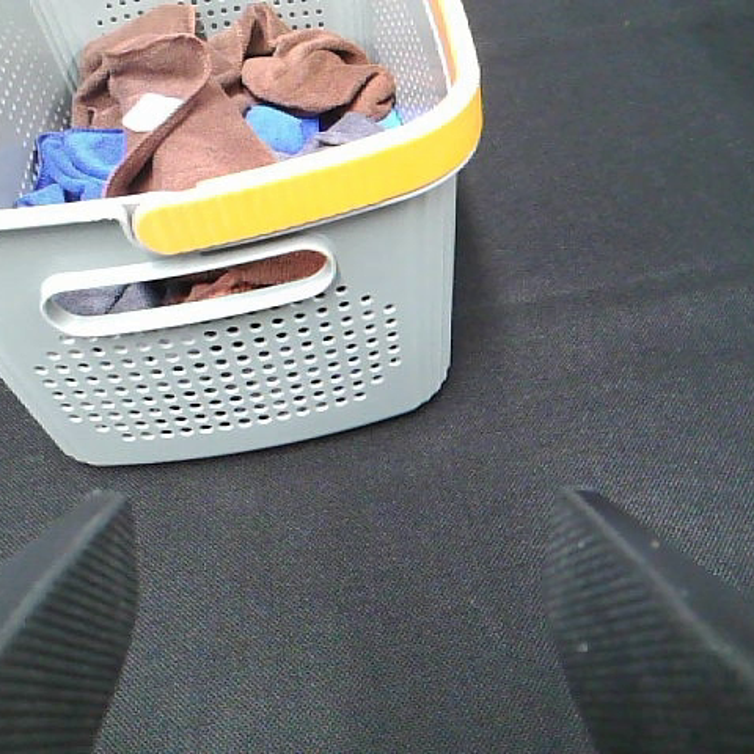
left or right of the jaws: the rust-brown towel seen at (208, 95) left
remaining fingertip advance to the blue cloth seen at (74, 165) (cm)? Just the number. 40.0
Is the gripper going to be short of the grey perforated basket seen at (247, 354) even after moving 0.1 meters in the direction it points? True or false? true
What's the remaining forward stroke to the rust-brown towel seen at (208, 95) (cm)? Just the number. 39.4
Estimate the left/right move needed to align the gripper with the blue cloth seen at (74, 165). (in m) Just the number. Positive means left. +0.160
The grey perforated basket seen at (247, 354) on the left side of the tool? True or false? true
